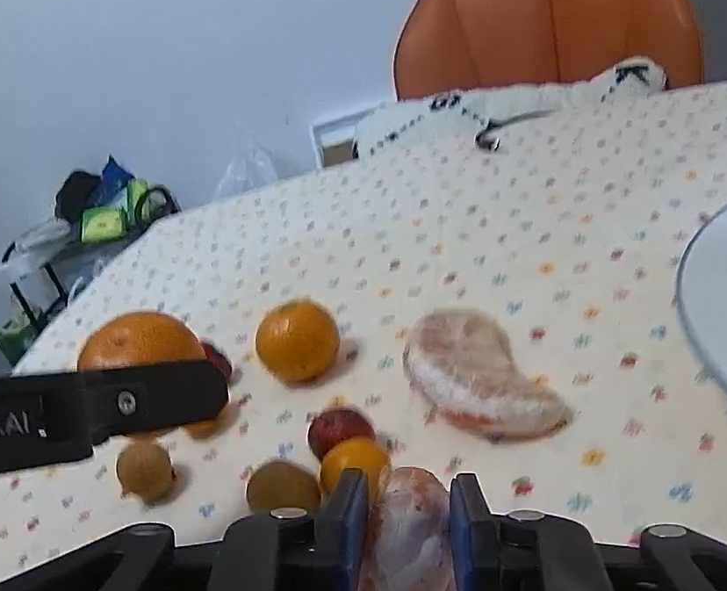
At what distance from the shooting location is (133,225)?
6.084 feet

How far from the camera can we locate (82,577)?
0.254 ft

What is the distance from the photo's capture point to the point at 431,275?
0.36m

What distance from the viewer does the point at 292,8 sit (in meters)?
1.68

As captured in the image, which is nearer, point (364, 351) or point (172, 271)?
point (364, 351)

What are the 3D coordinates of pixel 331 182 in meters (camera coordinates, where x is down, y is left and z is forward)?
(-0.100, 0.029, 0.575)

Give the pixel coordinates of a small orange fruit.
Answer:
[352, 458]

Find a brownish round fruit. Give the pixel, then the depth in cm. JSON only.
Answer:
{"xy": [282, 485], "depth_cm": 21.8}

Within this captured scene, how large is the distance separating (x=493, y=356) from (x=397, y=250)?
0.513ft

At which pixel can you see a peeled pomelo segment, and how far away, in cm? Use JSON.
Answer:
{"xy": [407, 553], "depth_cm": 11.6}

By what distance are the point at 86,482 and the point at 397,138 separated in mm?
738

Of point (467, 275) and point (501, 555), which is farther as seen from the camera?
point (467, 275)

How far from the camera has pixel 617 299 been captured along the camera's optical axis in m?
0.28

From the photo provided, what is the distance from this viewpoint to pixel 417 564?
11.5cm

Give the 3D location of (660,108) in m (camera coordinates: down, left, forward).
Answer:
(-0.157, -0.241, 0.485)

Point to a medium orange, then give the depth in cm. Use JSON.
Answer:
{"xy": [298, 340], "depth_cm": 29.8}

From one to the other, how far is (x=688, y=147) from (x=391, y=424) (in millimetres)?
297

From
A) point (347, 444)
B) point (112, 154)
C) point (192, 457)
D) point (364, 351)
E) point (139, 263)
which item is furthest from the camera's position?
point (112, 154)

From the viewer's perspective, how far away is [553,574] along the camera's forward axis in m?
0.08

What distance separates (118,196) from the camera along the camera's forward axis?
1.94m

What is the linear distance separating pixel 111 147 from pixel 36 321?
662mm
